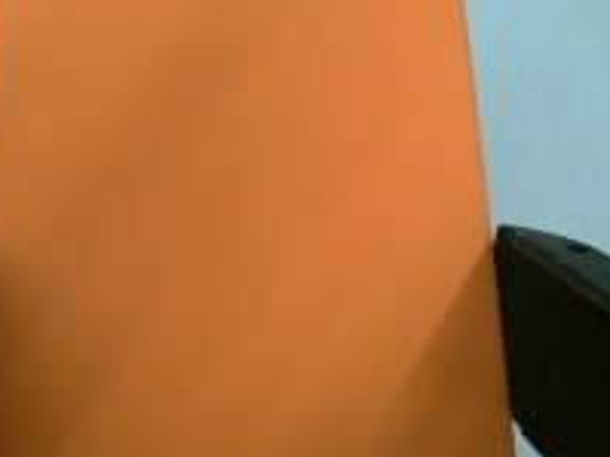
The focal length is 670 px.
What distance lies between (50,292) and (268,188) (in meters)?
0.03

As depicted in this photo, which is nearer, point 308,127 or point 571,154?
point 308,127

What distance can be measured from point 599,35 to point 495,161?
0.195 feet

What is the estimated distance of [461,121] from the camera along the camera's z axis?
95 mm

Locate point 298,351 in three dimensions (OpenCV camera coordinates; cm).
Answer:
(-0.1, 1.5, 8.3)

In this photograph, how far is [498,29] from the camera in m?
0.24

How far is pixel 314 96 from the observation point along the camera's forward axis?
0.300 ft

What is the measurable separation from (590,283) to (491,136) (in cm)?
15.5

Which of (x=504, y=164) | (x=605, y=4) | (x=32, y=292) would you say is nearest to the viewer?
(x=32, y=292)

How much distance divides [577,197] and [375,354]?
6.49 inches

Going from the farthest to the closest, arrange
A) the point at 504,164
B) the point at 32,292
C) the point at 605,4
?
the point at 605,4 > the point at 504,164 > the point at 32,292

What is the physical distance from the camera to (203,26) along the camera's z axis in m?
0.09

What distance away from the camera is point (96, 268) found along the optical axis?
80 mm

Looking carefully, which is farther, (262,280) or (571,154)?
(571,154)

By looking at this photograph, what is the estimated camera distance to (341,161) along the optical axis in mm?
90

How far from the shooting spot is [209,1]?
0.09 m

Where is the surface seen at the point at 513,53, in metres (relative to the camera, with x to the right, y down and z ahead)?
(0.067, -0.058, 0.239)

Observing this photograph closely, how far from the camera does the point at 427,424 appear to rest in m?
0.09

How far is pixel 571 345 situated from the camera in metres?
0.08

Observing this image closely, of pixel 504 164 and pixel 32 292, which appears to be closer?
pixel 32 292

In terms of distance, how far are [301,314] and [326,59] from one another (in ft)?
0.11

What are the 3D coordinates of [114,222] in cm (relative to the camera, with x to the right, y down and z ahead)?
(-2.4, -0.1, 8.2)
